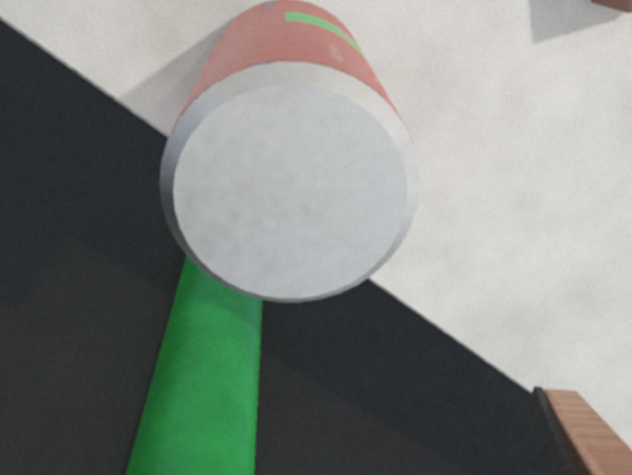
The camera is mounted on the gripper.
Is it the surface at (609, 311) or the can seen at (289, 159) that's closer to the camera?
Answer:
The can seen at (289, 159)
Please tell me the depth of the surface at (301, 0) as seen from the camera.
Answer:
Roughly 23.4 centimetres
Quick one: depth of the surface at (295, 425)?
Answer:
Roughly 56.4 centimetres
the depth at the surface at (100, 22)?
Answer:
Roughly 23.9 centimetres
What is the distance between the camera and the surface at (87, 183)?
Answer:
Roughly 63.1 centimetres
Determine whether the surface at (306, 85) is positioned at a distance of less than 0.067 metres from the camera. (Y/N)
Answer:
N
